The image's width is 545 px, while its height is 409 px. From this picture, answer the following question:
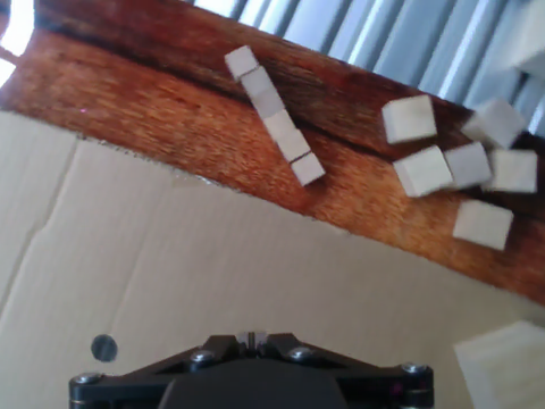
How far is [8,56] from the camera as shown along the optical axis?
42.0 centimetres

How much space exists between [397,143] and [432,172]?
4.3cm

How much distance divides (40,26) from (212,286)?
258mm

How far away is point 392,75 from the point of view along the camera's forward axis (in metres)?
0.43

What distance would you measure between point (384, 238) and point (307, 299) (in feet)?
0.27

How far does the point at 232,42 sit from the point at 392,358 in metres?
0.29

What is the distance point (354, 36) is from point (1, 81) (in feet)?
0.97

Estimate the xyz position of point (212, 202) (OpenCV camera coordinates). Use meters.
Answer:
(-0.049, -0.001, 0.418)

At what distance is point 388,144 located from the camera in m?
0.43

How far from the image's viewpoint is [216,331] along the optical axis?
415 millimetres

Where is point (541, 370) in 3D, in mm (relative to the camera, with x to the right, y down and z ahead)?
(191, 118, 371)

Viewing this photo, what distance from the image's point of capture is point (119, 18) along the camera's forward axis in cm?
42.4

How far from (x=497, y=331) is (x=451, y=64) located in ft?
0.73

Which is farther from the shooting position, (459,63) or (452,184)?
(459,63)

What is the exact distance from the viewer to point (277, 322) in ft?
1.37

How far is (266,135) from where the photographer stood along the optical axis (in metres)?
0.43

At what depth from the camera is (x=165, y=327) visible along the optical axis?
41.4 cm

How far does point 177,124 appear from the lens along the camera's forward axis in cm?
42.4

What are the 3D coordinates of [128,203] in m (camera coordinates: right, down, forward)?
(-0.117, 0.000, 0.415)

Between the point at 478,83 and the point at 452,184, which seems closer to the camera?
the point at 452,184

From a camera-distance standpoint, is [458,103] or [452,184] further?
[458,103]
